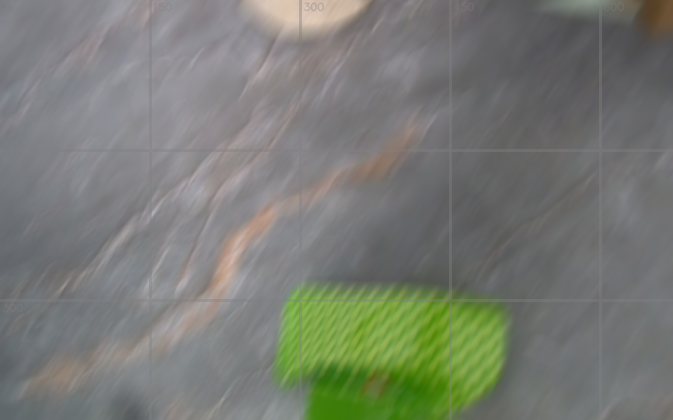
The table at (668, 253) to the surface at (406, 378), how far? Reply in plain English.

About 82 mm apart.

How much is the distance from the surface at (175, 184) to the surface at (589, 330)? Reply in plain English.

~143 mm

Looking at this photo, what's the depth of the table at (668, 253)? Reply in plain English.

Roughly 119 mm from the viewpoint.

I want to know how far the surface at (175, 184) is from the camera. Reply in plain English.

Close to 156 mm.

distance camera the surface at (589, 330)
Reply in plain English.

About 120 mm.

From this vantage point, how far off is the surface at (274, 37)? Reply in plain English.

It's about 156 mm away.

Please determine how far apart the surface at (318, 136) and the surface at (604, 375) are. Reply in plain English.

Around 111 mm, point to point.

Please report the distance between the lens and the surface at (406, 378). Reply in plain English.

I'd estimate 117 mm.

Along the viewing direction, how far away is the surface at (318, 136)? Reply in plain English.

The camera is 147 mm from the surface at (318, 136).

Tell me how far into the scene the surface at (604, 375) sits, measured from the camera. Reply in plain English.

118 mm.

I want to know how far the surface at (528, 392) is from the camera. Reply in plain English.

122 mm, roughly.

